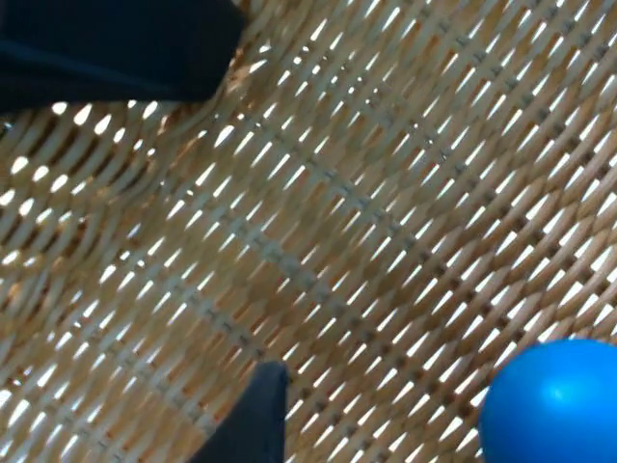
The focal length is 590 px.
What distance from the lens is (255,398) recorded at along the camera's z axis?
0.324ft

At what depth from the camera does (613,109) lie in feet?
0.617

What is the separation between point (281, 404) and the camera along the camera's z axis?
3.99 inches
